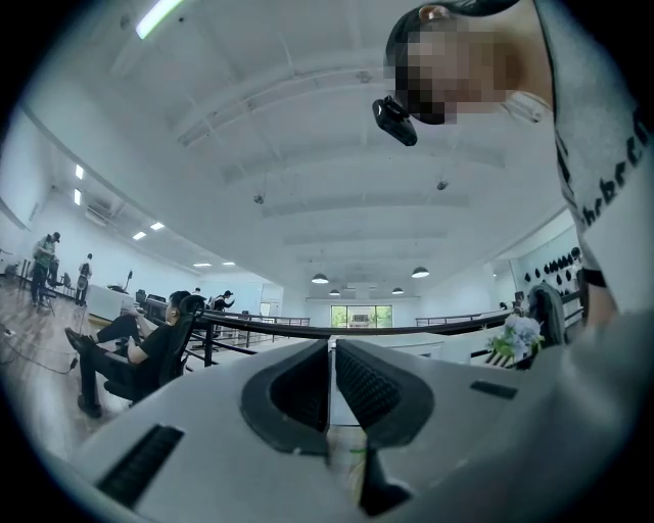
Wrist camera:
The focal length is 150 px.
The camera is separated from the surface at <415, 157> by 211.0 cm.
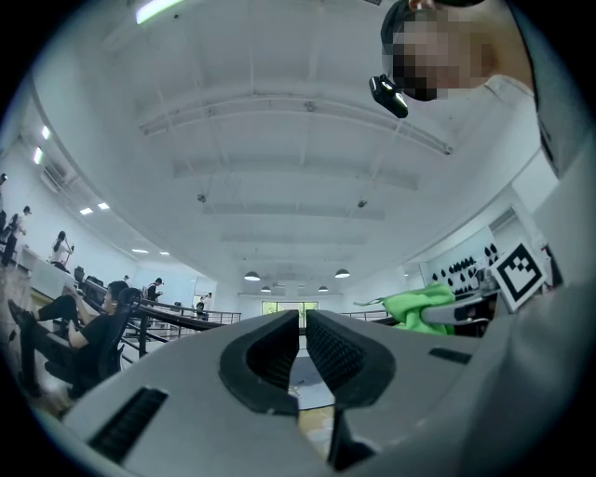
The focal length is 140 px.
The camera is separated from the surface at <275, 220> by 371.8 cm.
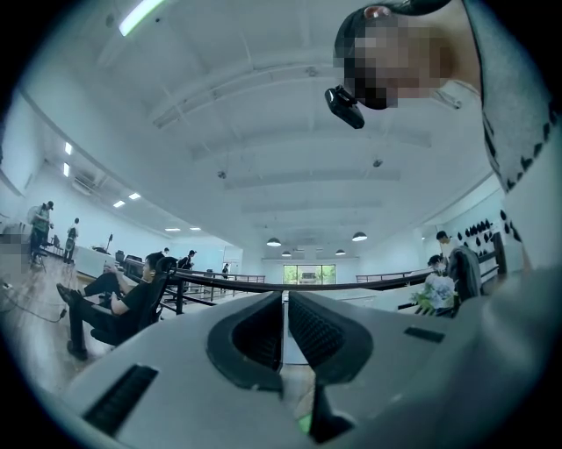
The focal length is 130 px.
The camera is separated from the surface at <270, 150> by 260.1 cm.
